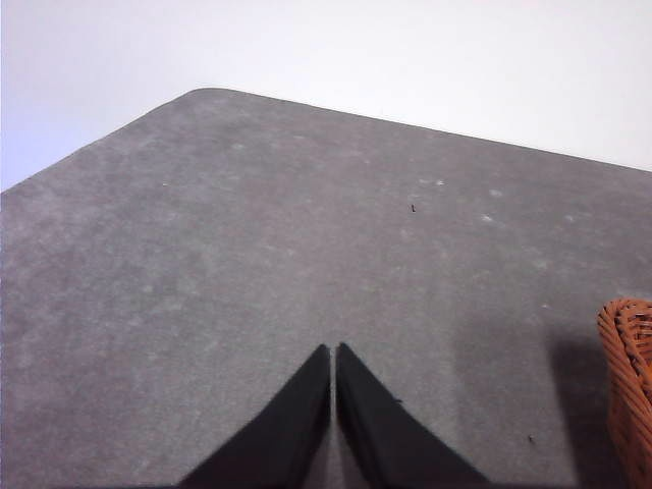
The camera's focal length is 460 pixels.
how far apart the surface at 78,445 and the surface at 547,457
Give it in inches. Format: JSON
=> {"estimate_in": 9}
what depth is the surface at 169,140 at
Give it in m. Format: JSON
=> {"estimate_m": 0.54}
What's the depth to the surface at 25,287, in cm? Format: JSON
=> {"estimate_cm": 30}
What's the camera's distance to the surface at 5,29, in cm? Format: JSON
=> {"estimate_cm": 73}
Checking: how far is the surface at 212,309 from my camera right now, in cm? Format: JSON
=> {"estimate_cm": 31}
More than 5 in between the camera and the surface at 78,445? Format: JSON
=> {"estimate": true}
